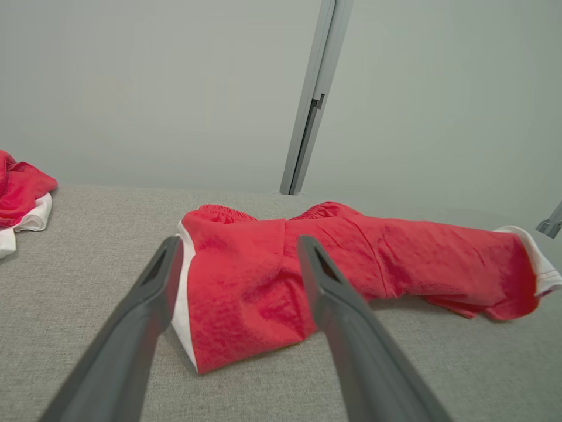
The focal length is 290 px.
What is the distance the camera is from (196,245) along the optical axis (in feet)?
0.778

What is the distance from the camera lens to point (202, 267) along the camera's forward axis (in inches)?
7.84

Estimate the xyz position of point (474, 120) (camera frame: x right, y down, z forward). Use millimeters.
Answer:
(521, -245, 827)

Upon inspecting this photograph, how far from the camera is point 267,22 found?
22.79 inches

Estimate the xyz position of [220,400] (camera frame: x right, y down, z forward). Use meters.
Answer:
(-0.037, 0.118, 0.178)

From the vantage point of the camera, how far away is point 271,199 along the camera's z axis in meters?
0.453

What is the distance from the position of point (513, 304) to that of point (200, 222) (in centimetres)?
30.7

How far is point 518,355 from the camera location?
267 mm

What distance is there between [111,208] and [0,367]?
210mm

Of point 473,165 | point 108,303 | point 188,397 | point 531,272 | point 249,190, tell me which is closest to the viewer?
point 188,397

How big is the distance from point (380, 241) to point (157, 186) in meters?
0.588

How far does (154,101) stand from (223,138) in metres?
0.174

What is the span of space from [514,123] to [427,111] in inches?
11.41

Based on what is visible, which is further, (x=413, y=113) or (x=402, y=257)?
(x=413, y=113)

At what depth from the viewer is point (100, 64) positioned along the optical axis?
52.6 centimetres

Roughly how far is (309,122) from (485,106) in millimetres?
478

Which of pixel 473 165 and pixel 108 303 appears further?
pixel 473 165

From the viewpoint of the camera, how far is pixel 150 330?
72 mm

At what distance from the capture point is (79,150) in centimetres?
59.7

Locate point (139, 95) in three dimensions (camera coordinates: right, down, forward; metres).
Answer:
(-0.300, -0.246, 0.577)

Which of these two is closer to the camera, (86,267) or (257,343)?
(257,343)

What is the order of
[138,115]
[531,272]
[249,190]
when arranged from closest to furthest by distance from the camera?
[531,272] < [138,115] < [249,190]

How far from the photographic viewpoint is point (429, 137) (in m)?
0.823
